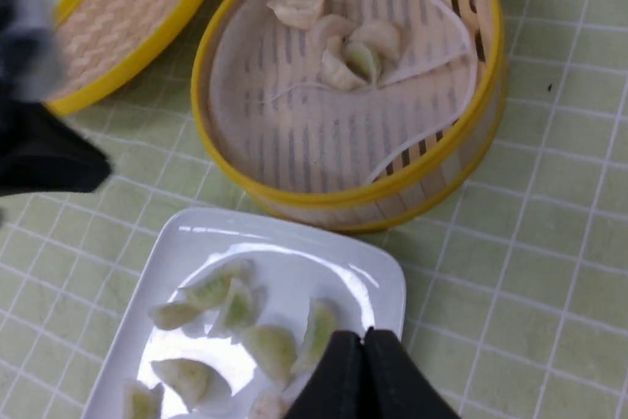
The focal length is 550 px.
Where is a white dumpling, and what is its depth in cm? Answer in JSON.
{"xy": [268, 339], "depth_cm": 42.9}
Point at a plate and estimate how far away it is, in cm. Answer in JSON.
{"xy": [311, 262], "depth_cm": 45.1}
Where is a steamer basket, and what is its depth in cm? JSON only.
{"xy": [365, 208], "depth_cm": 41.1}
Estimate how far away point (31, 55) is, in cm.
25.0
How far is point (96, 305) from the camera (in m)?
0.505
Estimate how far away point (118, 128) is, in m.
0.576
